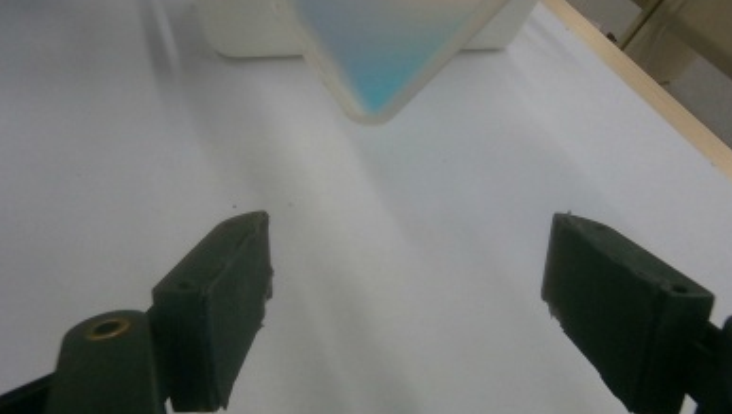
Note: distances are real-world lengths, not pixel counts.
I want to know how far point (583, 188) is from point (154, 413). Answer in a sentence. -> The direct distance between point (583, 188) and point (154, 413) works out to 11.9 in.
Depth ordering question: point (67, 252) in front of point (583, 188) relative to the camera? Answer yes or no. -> yes
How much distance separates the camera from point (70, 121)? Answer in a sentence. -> The distance from the camera to point (70, 121) is 8.8 in.
